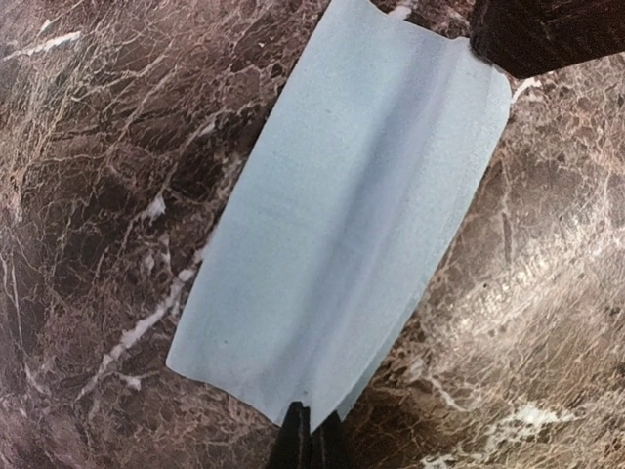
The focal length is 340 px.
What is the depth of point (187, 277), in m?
0.107
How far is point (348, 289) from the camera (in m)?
0.094
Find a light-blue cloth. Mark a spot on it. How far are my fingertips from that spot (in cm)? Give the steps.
Where the fingertips would meet: at (312, 413), depth ≈ 9.2 cm
Light-blue cloth: at (354, 191), depth ≈ 9.3 cm
Forward = object depth − fingertip depth = 9.3 − 9.2 = 0.1 cm
Right of the fingertips ≈ 1.2 cm
Down from the fingertips ≈ -6.7 cm
Distance = √(forward² + right² + down²) = √(0.1² + 1.2² + (-6.7)²) = 6.8 cm
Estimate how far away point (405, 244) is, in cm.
9.1
